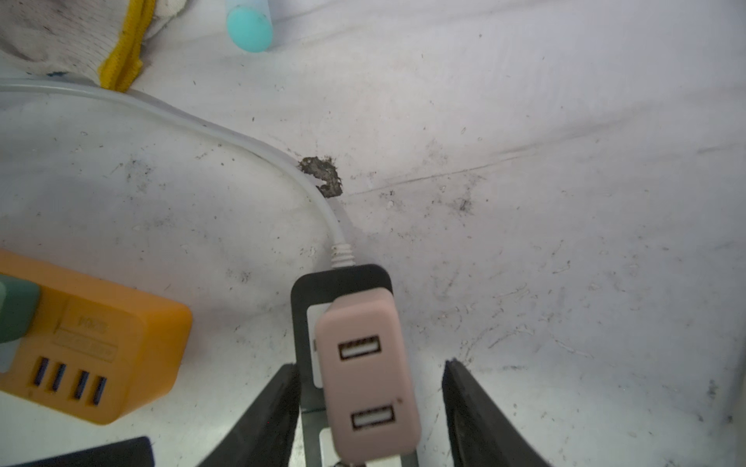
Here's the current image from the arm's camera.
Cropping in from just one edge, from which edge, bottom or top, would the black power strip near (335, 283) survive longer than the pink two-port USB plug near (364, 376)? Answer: bottom
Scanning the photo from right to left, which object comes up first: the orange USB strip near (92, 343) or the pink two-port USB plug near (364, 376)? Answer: the pink two-port USB plug
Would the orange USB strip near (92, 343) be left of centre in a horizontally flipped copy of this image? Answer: no
